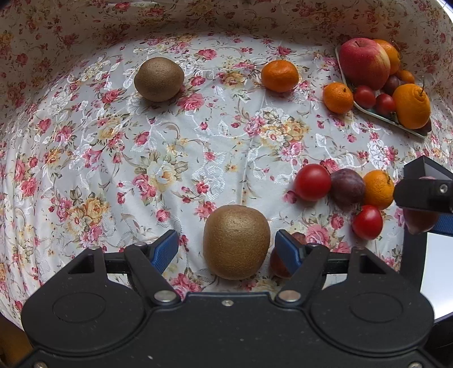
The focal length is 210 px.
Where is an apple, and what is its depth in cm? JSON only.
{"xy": [364, 60], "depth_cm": 18.9}
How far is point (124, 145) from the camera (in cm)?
19.9
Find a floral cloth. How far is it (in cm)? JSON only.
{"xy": [99, 165], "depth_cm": 19.1}
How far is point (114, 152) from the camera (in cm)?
19.6
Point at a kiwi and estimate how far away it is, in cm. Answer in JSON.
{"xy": [236, 237], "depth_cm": 14.1}
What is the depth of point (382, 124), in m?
0.233
